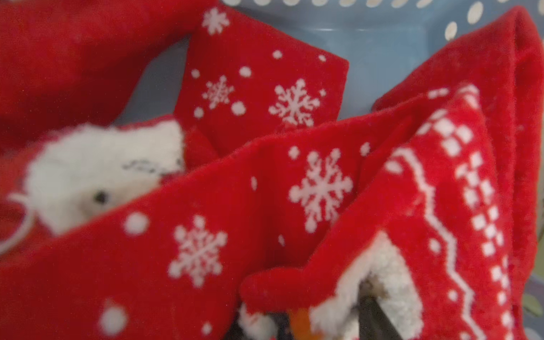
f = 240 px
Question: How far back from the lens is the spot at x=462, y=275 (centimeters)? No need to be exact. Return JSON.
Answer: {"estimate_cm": 7}

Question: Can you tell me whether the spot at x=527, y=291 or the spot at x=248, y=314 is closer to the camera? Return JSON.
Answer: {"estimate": "spot at x=248, y=314"}

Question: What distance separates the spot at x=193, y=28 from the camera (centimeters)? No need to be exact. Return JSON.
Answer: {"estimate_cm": 11}

